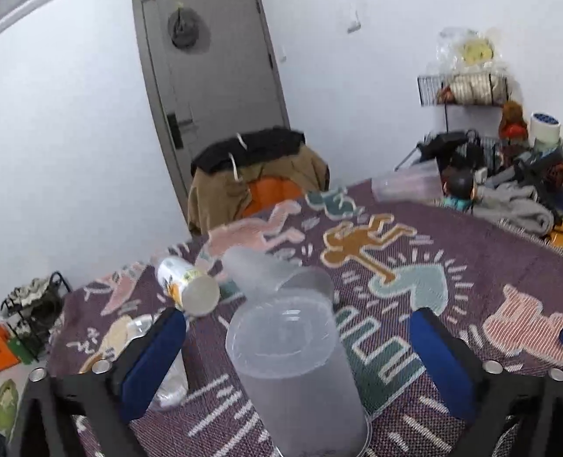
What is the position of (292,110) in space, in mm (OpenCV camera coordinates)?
(69, -798, 1702)

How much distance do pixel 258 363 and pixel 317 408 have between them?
42 mm

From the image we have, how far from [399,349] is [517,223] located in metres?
0.332

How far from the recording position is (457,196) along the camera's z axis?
42.8cm

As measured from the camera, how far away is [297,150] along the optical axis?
1.071 meters

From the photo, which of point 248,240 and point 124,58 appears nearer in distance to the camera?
point 248,240

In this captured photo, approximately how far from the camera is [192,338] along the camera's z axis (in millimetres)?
325

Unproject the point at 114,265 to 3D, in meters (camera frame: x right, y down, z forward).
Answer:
(-1.140, 0.245, 1.560)

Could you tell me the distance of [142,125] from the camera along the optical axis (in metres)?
1.411

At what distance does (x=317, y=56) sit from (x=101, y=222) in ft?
5.328

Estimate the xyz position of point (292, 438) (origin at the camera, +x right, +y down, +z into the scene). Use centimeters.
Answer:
(0.5, 12.3, 12.3)

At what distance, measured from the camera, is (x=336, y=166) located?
151.0cm

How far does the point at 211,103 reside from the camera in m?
1.548

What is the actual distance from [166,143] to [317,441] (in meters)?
1.695

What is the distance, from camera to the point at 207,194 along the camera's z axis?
1034 mm

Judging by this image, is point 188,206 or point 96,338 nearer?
point 96,338

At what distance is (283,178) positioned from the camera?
1111 mm

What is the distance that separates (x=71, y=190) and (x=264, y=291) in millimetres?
1691

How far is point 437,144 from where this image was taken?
50.7 centimetres

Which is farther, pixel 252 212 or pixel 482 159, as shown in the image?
pixel 252 212

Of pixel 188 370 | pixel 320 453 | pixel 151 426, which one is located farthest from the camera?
pixel 188 370

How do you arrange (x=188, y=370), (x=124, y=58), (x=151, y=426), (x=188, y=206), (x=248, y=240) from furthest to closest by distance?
(x=124, y=58) → (x=188, y=206) → (x=248, y=240) → (x=188, y=370) → (x=151, y=426)

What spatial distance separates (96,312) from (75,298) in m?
0.067
